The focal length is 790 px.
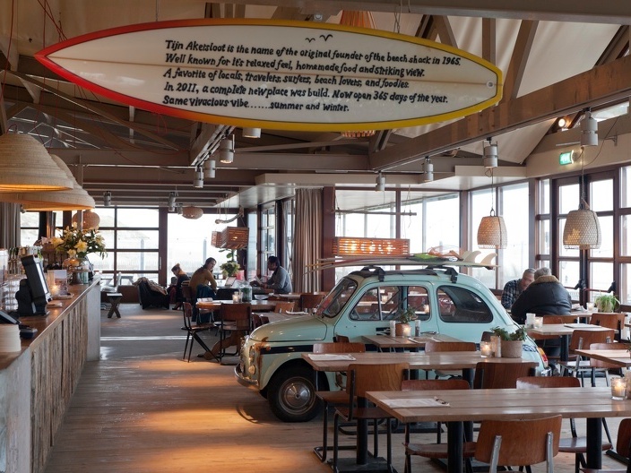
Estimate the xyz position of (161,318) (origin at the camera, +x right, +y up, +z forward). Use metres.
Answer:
(-3.69, -1.97, 19.00)

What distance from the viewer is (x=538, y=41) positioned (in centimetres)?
949

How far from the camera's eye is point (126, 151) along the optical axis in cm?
1266

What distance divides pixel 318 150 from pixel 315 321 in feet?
24.2

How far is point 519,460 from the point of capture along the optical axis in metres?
4.11

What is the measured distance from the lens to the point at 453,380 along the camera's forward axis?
17.4 ft

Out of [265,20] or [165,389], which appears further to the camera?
[165,389]

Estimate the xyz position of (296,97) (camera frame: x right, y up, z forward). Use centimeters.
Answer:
(-8, 60, 343)

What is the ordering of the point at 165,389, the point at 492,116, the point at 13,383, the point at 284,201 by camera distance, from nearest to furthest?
the point at 13,383, the point at 492,116, the point at 165,389, the point at 284,201

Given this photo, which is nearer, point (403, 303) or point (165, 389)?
point (403, 303)

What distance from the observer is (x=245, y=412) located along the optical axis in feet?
27.0

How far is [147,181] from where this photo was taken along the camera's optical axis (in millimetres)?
15891

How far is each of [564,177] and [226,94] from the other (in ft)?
32.4

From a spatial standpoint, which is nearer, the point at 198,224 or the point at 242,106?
the point at 242,106

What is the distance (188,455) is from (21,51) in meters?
7.22

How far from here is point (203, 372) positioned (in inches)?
425

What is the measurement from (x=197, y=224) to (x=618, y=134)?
2035 cm

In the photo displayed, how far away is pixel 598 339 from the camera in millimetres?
8422

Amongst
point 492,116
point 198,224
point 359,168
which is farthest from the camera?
point 198,224

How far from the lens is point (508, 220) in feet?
46.3

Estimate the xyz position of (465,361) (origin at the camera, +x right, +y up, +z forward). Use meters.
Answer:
(1.20, -1.00, 6.32)

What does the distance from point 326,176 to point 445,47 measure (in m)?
11.0

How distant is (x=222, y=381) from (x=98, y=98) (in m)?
6.00
